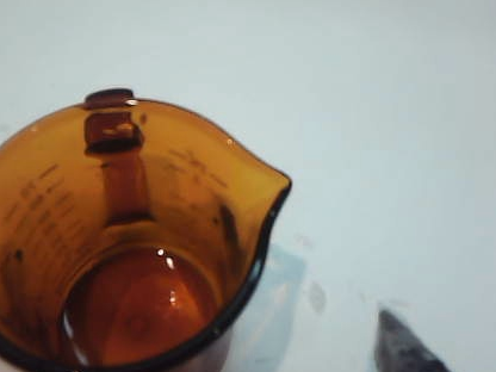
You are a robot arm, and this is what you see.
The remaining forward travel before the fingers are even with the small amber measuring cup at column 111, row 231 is 1.9 in.
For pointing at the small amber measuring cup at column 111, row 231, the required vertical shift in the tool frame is down.
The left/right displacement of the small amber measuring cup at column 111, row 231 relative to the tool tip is 0.8 in to the left.
